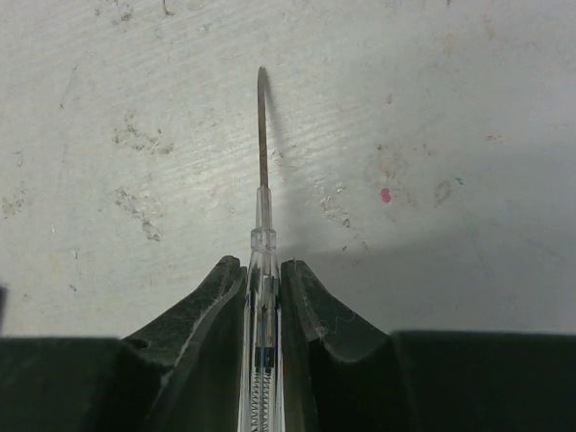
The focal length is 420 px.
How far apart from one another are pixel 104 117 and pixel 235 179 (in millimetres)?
68

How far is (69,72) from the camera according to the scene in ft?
0.604

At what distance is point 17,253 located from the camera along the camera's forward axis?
199 millimetres

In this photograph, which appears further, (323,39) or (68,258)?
(68,258)

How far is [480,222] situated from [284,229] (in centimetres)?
7.3

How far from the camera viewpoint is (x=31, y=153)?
19.2cm

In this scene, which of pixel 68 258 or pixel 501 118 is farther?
pixel 68 258

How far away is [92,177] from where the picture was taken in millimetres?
187

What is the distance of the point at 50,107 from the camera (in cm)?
18.8

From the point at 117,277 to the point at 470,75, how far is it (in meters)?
0.167

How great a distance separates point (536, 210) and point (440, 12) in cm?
7.8

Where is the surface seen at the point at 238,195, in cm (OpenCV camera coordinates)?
(-2.0, -0.9, 17.2)

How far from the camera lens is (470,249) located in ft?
0.510

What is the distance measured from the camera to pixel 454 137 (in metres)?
0.153

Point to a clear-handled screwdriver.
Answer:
(262, 276)

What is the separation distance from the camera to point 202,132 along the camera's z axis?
17.4 cm

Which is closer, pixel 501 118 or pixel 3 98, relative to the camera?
pixel 501 118

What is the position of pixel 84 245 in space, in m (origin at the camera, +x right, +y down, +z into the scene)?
(-0.095, 0.014, 0.190)
